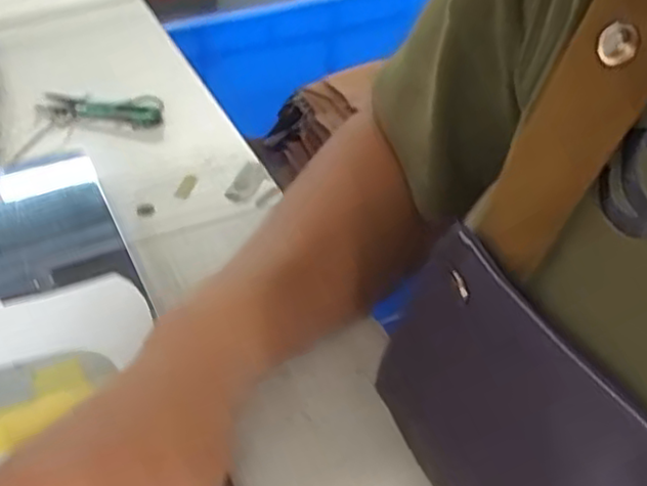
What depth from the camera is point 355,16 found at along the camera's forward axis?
0.842 meters

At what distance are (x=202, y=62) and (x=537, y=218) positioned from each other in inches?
24.76

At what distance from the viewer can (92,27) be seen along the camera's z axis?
679 millimetres

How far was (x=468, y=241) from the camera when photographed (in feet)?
0.752

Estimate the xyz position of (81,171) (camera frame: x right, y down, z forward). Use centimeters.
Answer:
(-16.3, -4.6, 45.6)

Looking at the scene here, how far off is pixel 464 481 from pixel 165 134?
368mm

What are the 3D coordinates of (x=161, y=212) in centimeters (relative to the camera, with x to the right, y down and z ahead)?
(-10.8, -1.9, 45.0)

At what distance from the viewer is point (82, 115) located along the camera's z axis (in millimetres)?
533

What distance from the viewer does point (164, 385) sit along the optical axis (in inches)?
10.71

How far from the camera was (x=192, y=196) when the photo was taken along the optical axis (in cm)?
46.4

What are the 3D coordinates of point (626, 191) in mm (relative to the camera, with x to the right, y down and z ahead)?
(82, -12, 206)

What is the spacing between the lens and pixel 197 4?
2.761 meters

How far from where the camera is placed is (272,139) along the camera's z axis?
763 mm

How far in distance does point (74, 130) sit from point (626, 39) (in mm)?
414

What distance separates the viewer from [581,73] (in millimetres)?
215
